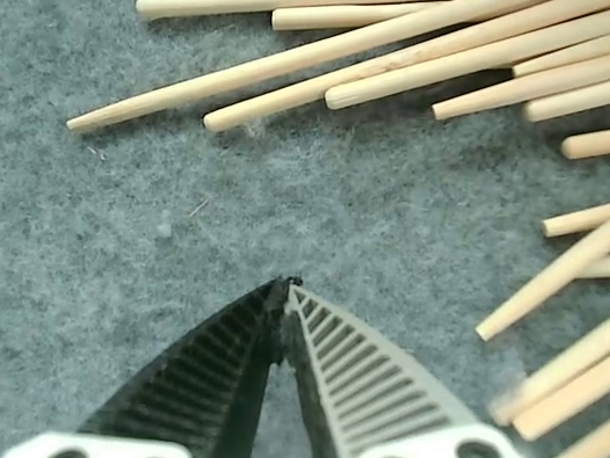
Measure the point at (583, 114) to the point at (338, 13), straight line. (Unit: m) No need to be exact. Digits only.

0.07

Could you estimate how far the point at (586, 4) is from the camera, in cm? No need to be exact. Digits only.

12

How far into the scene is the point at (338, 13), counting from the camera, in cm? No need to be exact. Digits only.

14

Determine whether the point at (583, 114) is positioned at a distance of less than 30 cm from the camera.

Yes

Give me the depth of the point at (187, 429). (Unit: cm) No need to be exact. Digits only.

9

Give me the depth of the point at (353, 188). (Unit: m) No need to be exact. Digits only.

0.14

